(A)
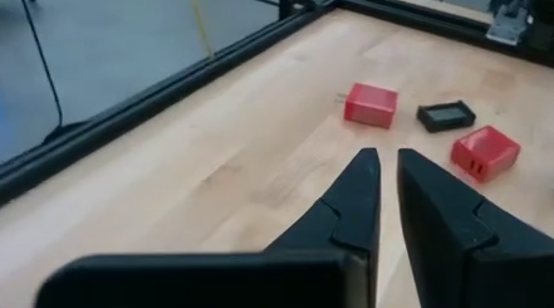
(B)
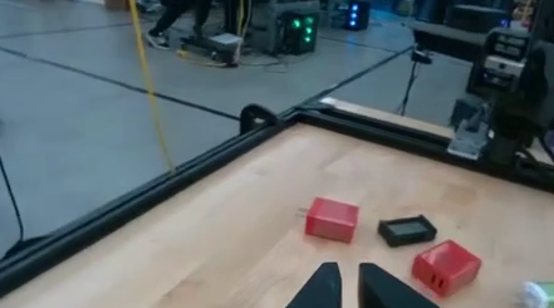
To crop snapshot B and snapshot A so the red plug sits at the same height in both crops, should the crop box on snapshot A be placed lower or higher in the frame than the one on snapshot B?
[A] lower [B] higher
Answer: [B] higher
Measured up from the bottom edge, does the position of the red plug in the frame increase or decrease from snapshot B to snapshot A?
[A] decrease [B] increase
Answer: [B] increase
